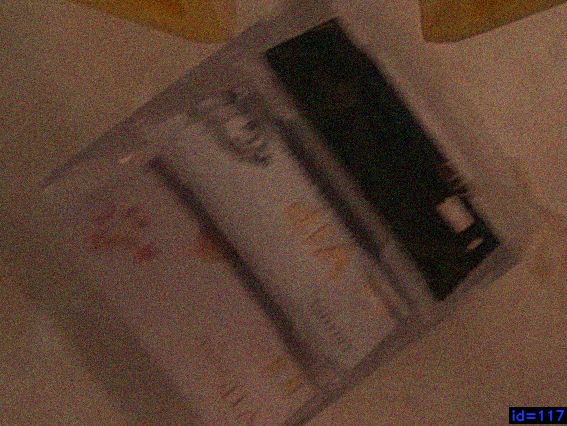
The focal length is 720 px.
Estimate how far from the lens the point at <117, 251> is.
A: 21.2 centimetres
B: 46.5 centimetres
A
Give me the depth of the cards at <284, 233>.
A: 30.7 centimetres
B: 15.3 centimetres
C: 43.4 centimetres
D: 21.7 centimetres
D
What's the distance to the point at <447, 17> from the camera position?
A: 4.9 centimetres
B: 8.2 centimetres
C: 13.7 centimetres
B
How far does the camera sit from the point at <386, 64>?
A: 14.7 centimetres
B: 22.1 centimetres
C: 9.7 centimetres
B
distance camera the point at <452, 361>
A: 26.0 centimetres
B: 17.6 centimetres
A
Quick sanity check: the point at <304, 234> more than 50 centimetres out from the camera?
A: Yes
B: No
B
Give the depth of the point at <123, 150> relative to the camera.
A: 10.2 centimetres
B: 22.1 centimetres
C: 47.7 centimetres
B
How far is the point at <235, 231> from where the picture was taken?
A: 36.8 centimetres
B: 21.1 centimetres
B
